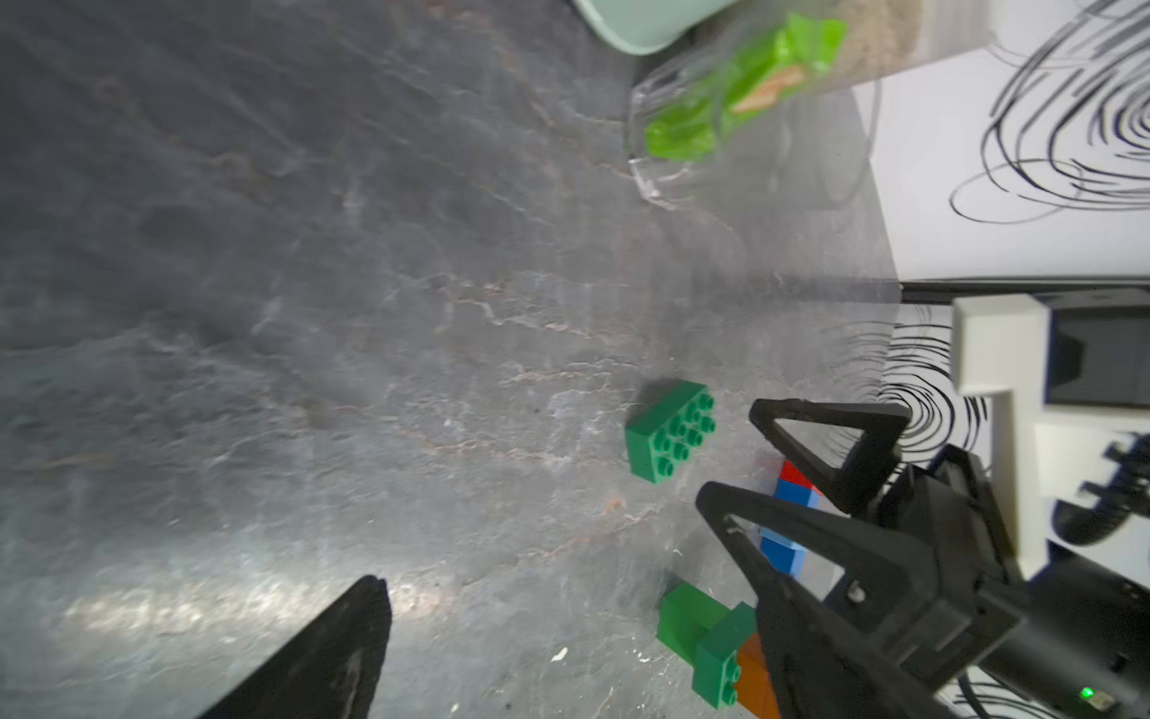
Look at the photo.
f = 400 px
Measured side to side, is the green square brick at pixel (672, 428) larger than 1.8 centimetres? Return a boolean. true
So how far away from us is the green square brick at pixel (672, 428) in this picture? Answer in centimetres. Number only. 23.7
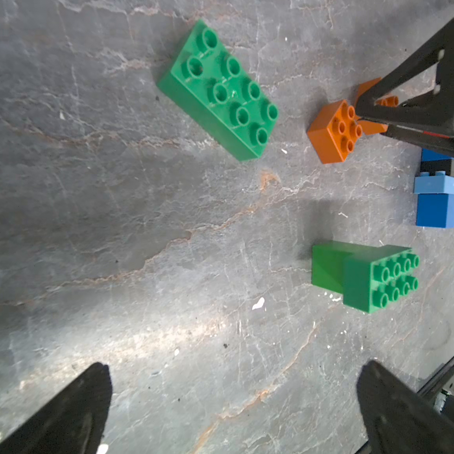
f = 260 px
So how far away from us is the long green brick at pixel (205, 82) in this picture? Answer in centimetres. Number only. 13.0
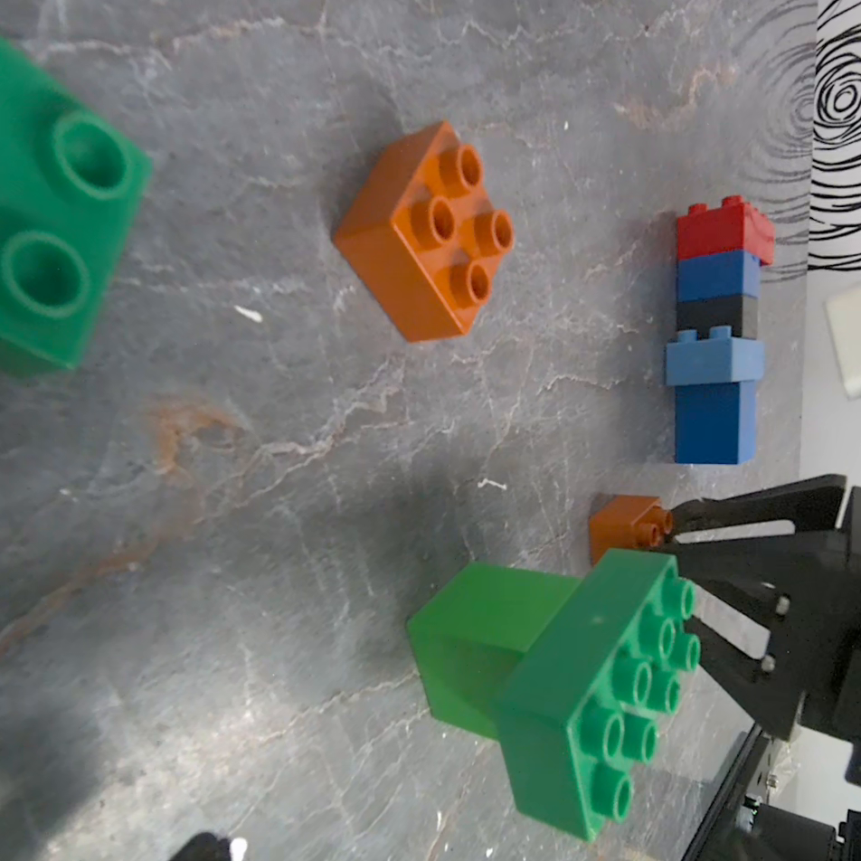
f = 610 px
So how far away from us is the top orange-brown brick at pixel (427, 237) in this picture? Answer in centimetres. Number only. 12.9
